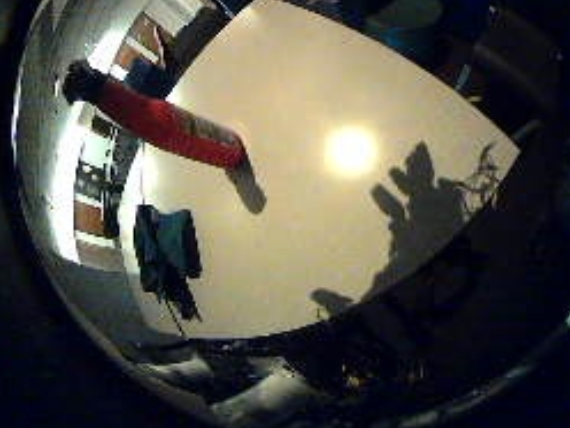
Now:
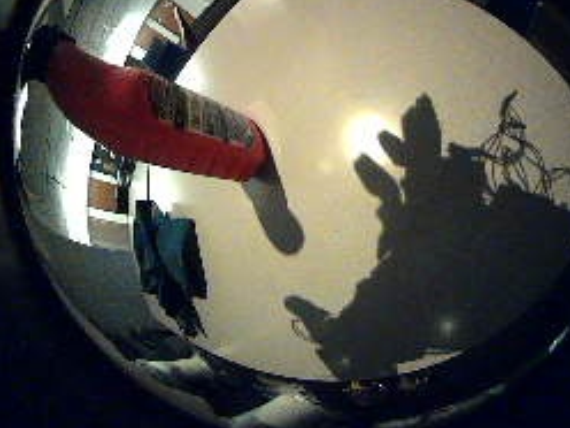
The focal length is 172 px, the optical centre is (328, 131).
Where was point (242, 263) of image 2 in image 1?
[227, 230]
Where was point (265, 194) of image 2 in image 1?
[242, 177]
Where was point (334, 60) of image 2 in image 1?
[283, 90]
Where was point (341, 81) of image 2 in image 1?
[286, 103]
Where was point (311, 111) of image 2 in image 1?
[269, 123]
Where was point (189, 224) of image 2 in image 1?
[186, 213]
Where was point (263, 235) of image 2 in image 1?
[241, 205]
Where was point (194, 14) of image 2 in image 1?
[172, 33]
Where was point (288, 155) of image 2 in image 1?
[256, 151]
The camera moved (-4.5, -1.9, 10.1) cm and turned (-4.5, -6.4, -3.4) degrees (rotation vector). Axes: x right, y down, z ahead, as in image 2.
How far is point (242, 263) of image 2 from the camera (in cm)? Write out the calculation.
Same point in image 1: (227, 230)
Lens distortion: too large to triangulate
Estimated depth ≈ 14.6 cm
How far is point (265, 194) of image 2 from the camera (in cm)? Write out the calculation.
Same point in image 1: (242, 177)
Lens distortion: too large to triangulate
Estimated depth ≈ 15.9 cm
